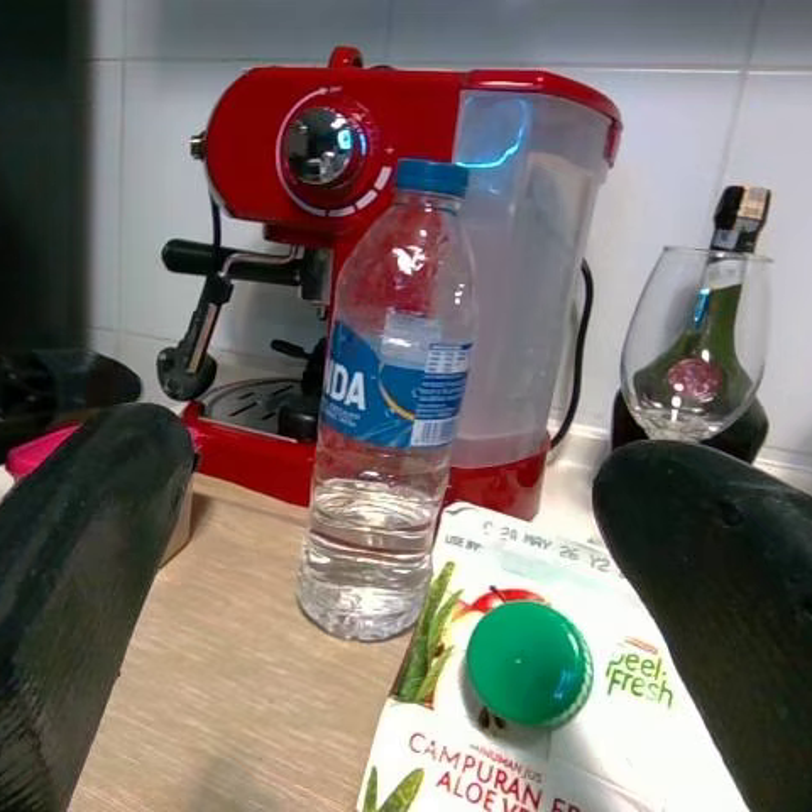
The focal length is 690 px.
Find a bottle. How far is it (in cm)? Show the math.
Location: (401, 330)
Edges: (362, 638), (423, 161)
Apparent span = sqrt((423 - 362)^2 + (638 - 161)^2) = 481 px
True span ≈ 21.3 cm
Depth = focal length * true span / apparent span = 690 * 21.3 / 481 = 30.6 cm
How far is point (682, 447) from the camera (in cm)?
8.9
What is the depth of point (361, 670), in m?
0.294
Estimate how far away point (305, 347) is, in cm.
66.3
